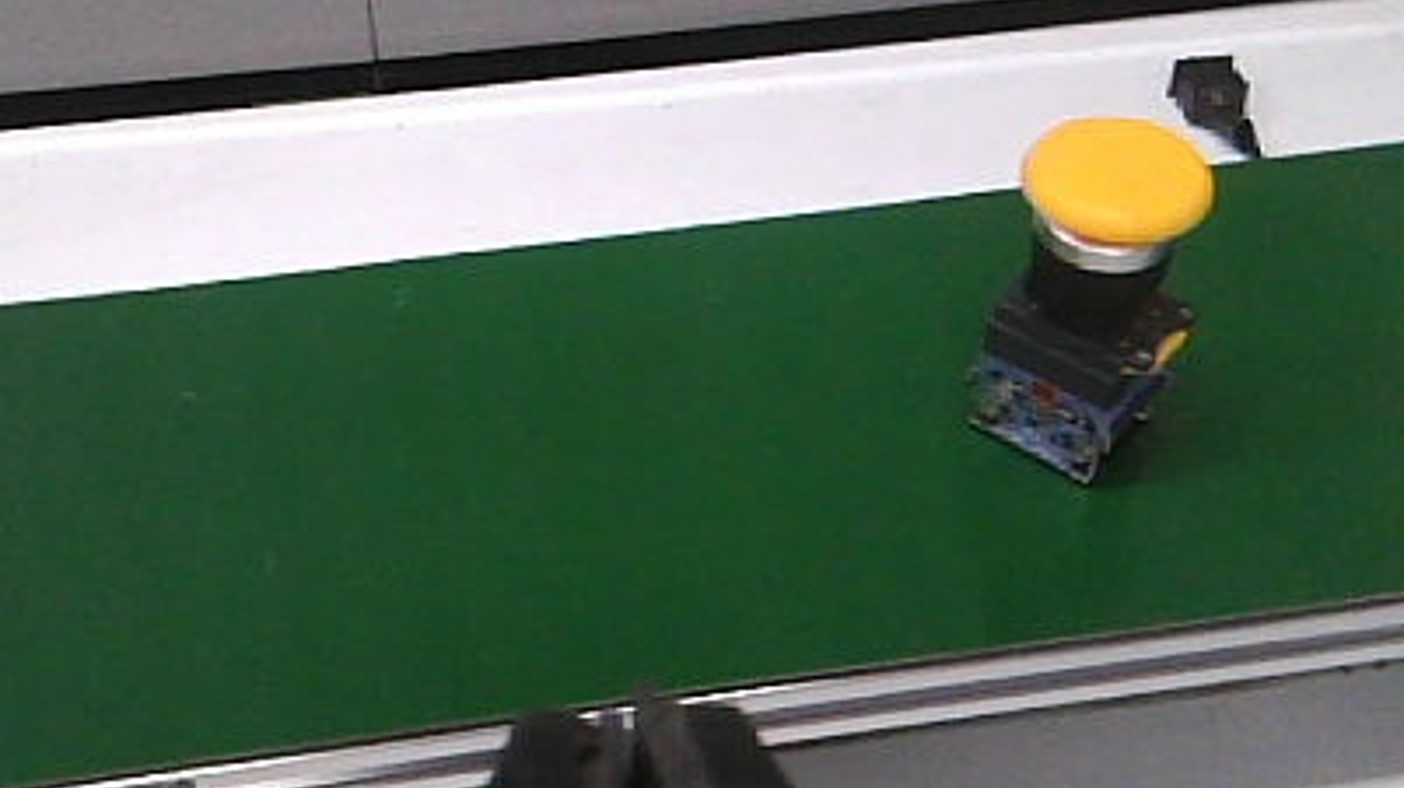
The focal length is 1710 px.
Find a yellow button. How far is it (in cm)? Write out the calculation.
Location: (1111, 180)
Edge pixels: (1024, 183), (1213, 183)
Apparent size = 1213 - 1024 = 189 px
Physical size: about 3.6 cm
Depth = focal length * physical size / apparent size = 1710 * 3.6 / 189 = 32.6 cm
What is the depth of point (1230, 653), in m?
0.36
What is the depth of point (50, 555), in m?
0.38
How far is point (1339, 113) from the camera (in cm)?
60.0
